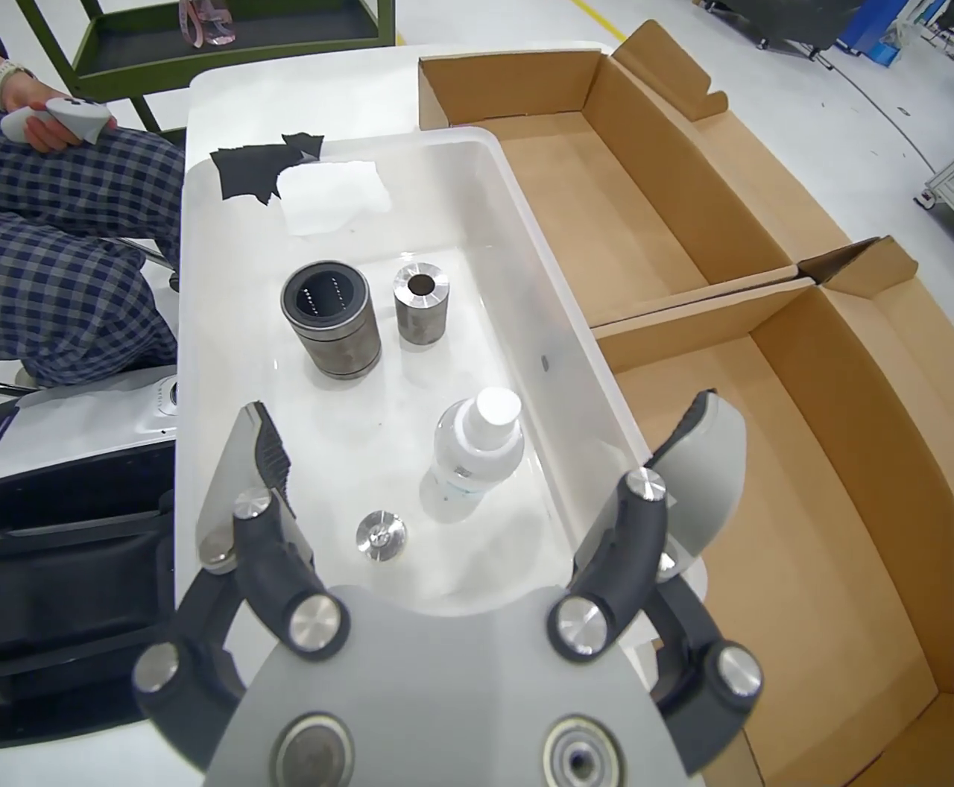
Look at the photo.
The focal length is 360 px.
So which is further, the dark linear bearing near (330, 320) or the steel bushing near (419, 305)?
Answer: steel bushing
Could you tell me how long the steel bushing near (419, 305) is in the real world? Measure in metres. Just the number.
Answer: 0.061
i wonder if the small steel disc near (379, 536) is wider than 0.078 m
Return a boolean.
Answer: False
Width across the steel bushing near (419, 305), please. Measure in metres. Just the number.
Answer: 0.034
